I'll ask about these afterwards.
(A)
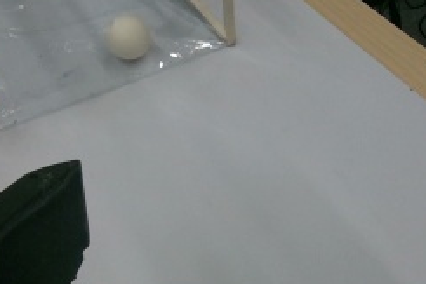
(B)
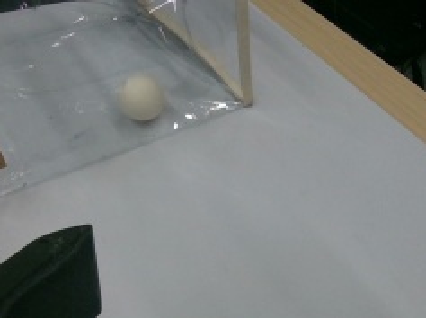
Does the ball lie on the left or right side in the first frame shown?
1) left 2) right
1)
